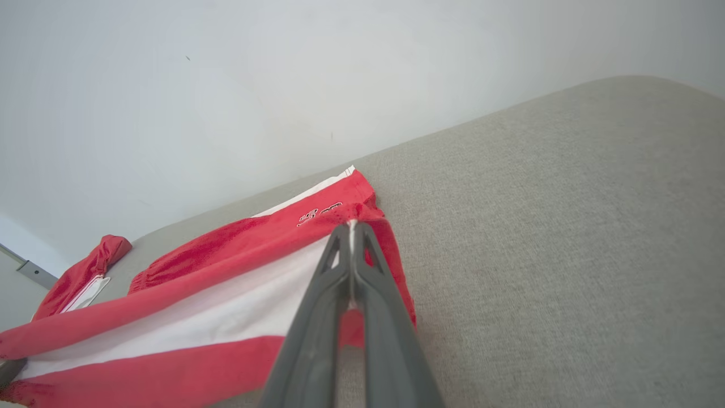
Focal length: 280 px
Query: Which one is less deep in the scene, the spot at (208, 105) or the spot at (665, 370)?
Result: Of the spot at (665, 370) and the spot at (208, 105), the one nearer the lens is the spot at (665, 370).
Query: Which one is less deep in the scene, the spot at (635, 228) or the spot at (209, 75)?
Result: Of the spot at (209, 75) and the spot at (635, 228), the one nearer the lens is the spot at (635, 228).
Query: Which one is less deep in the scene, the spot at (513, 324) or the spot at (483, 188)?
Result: Of the spot at (483, 188) and the spot at (513, 324), the one nearer the lens is the spot at (513, 324).
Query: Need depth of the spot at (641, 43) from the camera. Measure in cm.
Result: The estimated depth of the spot at (641, 43) from the camera is 43.9 centimeters.
